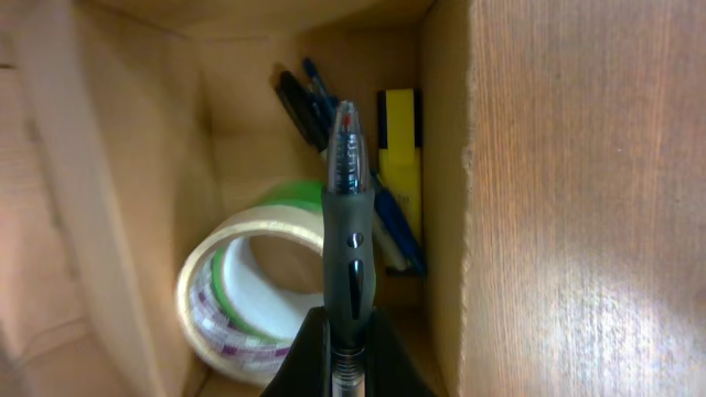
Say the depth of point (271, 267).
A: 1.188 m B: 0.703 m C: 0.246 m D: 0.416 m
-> C
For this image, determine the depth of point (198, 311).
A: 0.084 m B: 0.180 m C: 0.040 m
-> B
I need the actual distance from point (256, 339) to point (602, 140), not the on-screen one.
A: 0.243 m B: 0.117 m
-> A
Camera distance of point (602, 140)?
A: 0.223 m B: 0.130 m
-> A
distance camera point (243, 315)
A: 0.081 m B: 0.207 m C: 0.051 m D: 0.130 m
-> B
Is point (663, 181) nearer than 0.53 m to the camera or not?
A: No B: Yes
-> B
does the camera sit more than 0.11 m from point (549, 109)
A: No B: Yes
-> B
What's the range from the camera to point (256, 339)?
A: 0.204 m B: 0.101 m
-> A
